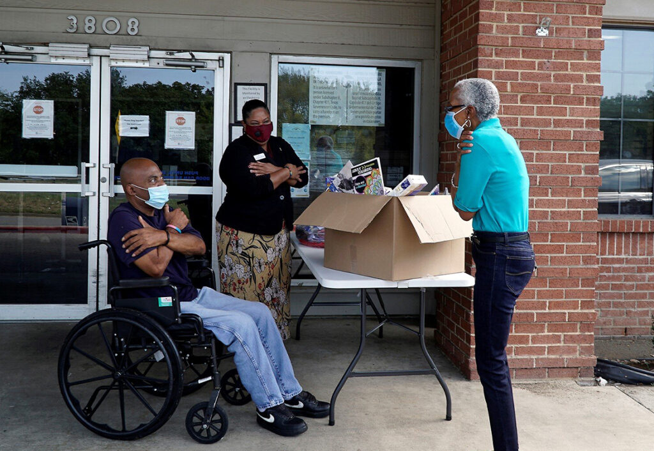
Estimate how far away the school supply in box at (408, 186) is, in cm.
322.1
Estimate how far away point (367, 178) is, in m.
3.439
